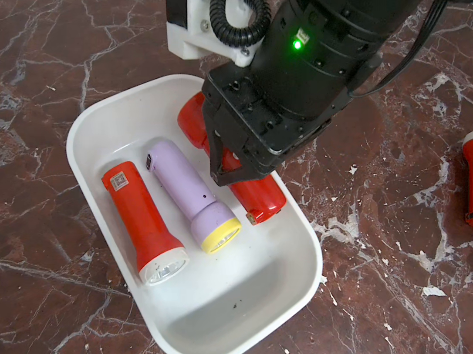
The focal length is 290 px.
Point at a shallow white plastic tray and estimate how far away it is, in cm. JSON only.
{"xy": [241, 289], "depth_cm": 30.5}
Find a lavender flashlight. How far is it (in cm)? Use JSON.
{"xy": [215, 225], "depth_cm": 27.7}
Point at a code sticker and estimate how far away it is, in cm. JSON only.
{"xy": [119, 180], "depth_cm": 29.2}
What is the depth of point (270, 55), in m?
0.169
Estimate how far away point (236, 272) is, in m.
0.310
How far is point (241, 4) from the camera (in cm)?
18.7
